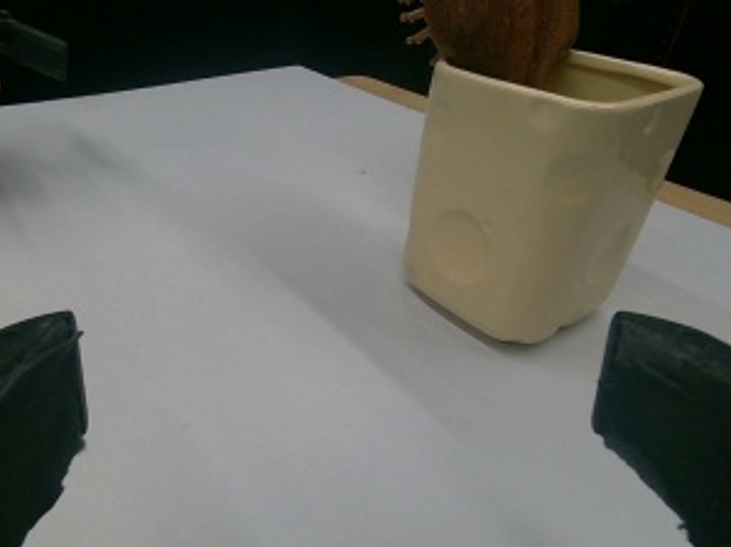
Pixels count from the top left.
Operator: how wide would u say the cup is
Measure in mm.
Robot: 97 mm
Operator: Tell me the distance from the viewpoint to the cup. Measure in mm.
Robot: 194 mm
Operator: How much distance lies between the cup at (540, 199) and the brush at (496, 38), point to point, in mm?
Robot: 70 mm
